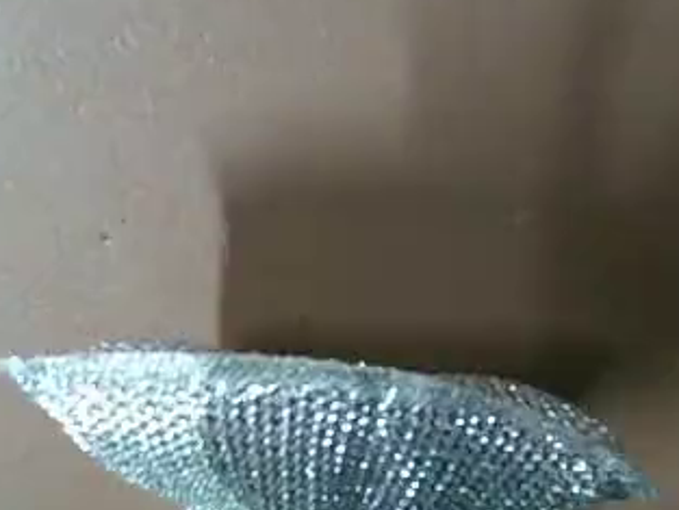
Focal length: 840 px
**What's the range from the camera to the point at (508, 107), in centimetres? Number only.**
12.0

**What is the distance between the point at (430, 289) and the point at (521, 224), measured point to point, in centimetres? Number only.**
1.9

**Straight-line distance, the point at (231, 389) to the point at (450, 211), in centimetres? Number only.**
4.3

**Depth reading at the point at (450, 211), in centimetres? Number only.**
13.1

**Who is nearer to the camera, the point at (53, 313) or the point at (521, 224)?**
point at (521, 224)

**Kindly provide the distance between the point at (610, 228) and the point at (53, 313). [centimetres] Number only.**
9.7

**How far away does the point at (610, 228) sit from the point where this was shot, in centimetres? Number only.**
13.1

